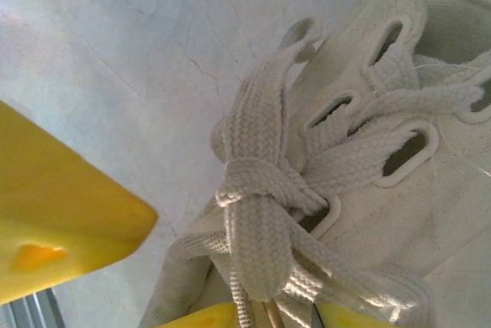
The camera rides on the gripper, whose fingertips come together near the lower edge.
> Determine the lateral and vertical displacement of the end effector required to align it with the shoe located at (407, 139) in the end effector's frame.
1.5 in right, then 1.7 in up
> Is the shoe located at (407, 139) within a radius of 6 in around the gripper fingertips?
yep
